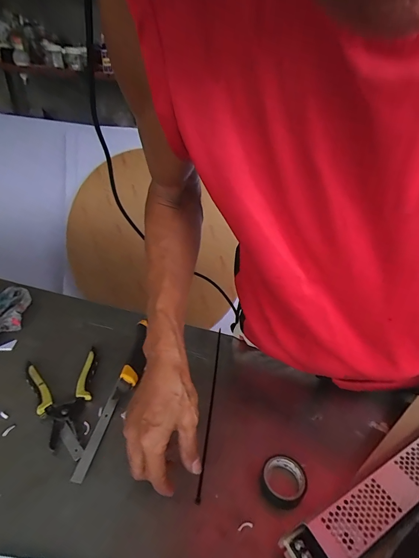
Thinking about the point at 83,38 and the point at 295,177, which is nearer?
the point at 295,177

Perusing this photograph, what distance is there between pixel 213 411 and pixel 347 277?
29.9cm

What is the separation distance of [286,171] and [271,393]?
1.198 feet

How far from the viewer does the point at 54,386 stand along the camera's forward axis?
0.491m

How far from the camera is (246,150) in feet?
0.755

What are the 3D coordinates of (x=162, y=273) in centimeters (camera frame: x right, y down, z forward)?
(-5.8, -0.7, 39.5)

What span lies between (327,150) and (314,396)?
41.4 cm

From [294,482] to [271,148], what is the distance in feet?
1.264

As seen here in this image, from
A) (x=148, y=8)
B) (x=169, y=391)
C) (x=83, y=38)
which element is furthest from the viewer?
(x=83, y=38)

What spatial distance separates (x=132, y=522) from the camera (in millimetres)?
358

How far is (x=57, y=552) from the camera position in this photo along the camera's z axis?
0.325 meters

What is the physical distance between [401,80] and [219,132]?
11.7 cm

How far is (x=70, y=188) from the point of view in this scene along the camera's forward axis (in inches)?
63.70

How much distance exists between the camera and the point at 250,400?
0.478 m

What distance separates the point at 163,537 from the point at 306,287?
304 millimetres

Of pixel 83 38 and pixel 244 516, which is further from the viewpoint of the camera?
pixel 83 38

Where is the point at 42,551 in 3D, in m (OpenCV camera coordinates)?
(-0.167, 0.274, 0.325)

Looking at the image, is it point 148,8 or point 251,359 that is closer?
point 148,8

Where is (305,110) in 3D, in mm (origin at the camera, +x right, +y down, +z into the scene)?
(56, -98, 188)

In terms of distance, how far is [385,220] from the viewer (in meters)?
0.202

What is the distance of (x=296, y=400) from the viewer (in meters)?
0.489

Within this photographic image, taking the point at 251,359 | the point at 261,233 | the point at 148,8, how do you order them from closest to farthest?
the point at 148,8 → the point at 261,233 → the point at 251,359

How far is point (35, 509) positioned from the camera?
14.22 inches
